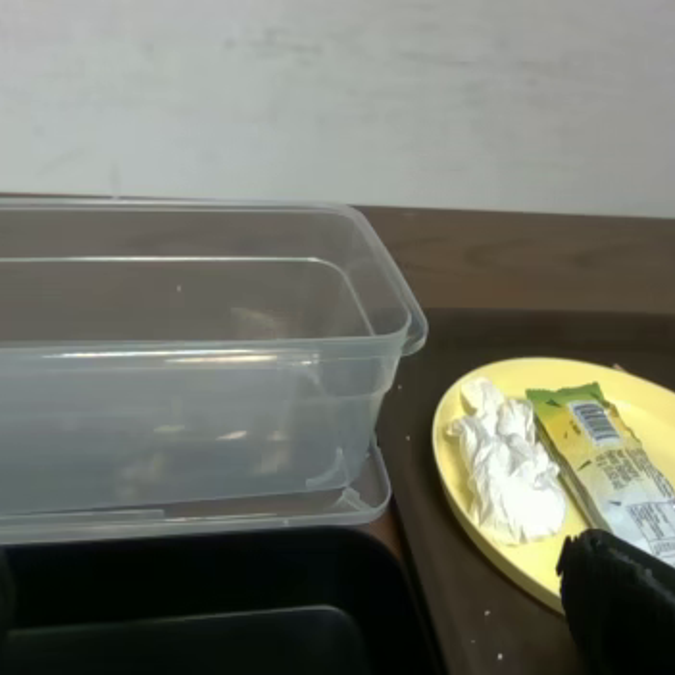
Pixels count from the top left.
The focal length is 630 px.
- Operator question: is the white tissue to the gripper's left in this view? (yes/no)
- no
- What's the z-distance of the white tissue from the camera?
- about 11.2 inches
